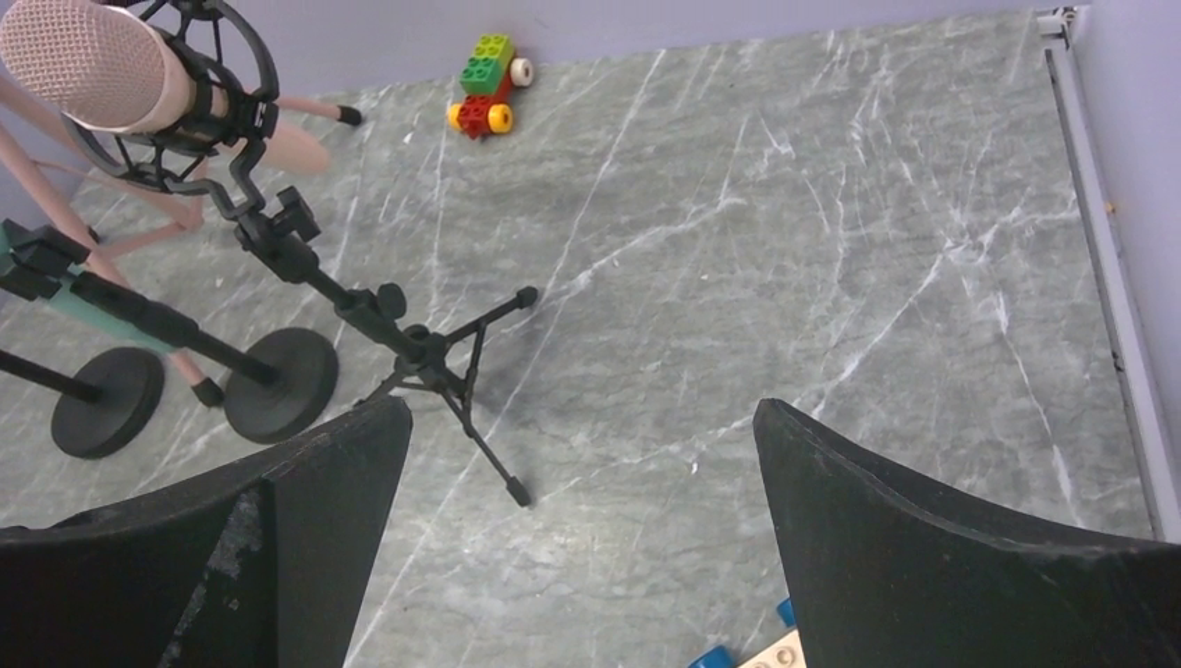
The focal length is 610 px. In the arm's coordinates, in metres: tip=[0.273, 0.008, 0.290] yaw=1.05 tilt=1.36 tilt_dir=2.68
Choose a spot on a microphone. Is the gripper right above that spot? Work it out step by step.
Microphone: at (88, 56)
Going straight down, the gripper lands at: (712, 555)
Error right in the picture ~ -0.181 m
Error up in the picture ~ 0.141 m
Picture right, in the arm's axes = (cos(yaw), sin(yaw)) = (cos(1.05), sin(1.05)) = (0.498, 0.867)
Picture up, in the arm's axes = (-sin(yaw), cos(yaw)) = (-0.867, 0.498)
Move = error right * picture right + error up * picture up = -0.181 * (0.498, 0.867) + 0.141 * (-0.867, 0.498) = (-0.212, -0.087) m
Goal = tip + move = (0.273, 0.008) + (-0.212, -0.087) = (0.061, -0.079) m
Length of the move = sqrt((-0.212)**2 + (-0.087)**2) = 0.229 m
Lined up (within 0.02 m)? 0.229 >= 0.02, so no
